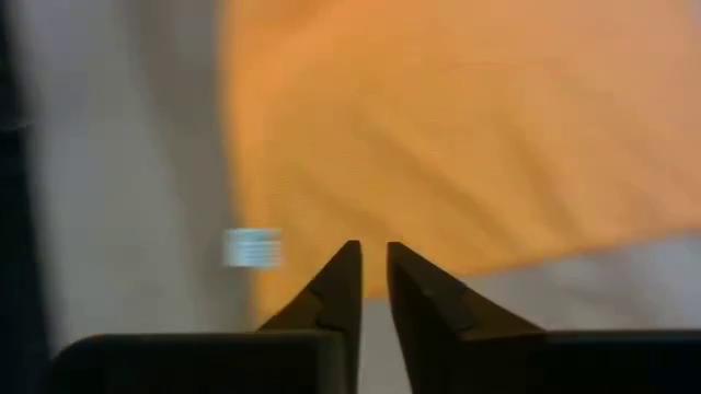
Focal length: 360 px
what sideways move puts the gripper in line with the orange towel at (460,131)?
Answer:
64 mm right.
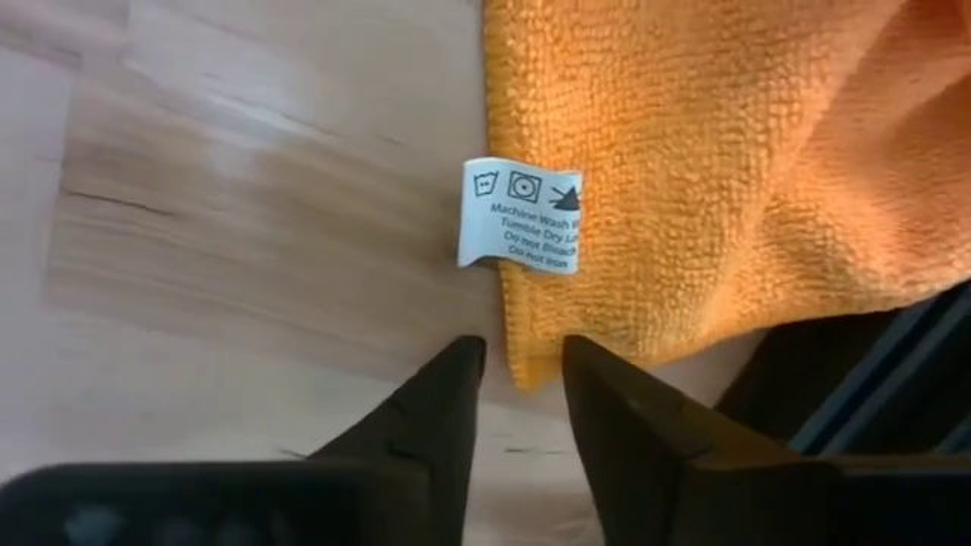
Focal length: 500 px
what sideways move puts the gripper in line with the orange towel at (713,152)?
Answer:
27 mm right.
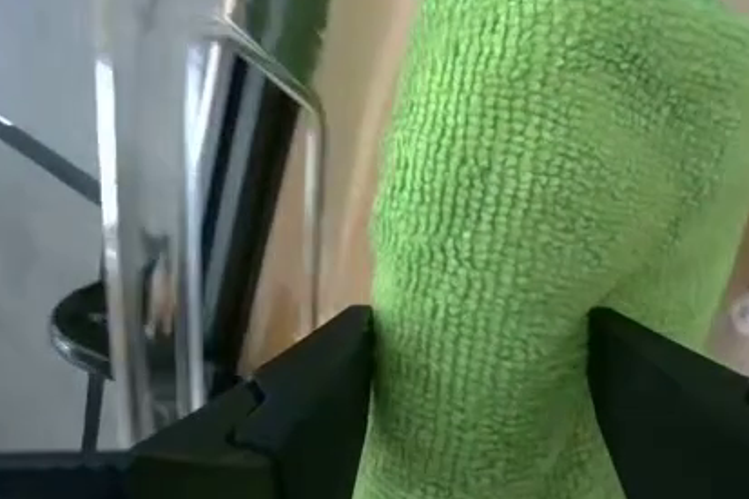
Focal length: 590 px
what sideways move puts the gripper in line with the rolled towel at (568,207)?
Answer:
12 mm right.
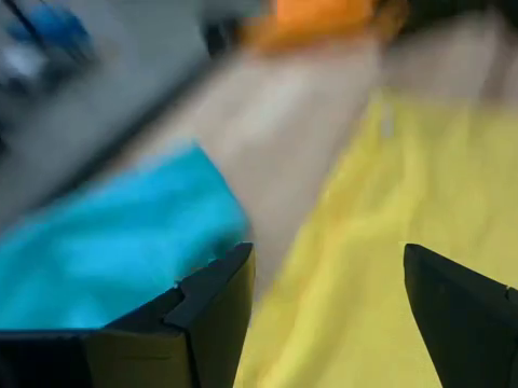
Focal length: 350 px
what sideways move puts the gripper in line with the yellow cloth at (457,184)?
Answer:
111 mm right.
